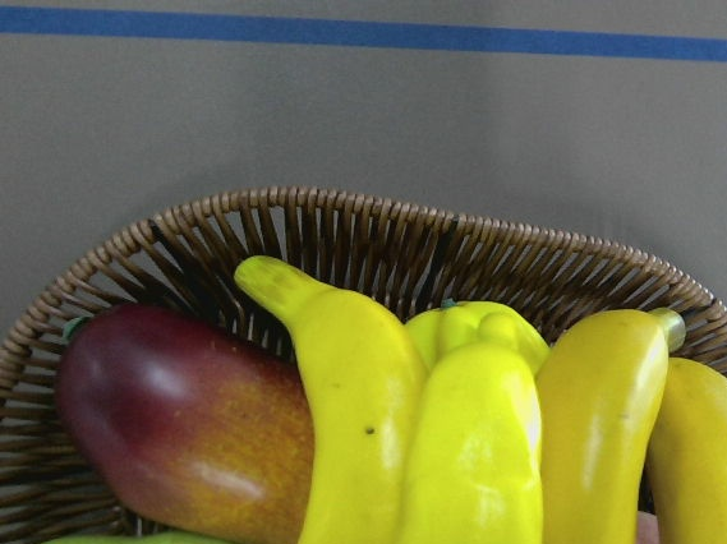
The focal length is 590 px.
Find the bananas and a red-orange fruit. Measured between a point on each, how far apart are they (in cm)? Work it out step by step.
Bananas: pixel (473, 473), depth ≈ 13.3 cm
Red-orange fruit: pixel (179, 422), depth ≈ 17.5 cm
Offset in the image plane ≈ 8.3 cm
Depth offset = 17.5 - 13.3 = 4.2 cm
Straight-line distance = √(offset in the image plane² + depth offset²) = √(8.3² + 4.2²) = 9.3 cm
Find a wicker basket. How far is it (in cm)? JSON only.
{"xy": [383, 244], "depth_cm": 21.8}
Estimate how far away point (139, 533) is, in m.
0.230
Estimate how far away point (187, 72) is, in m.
0.233
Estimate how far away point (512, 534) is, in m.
0.127
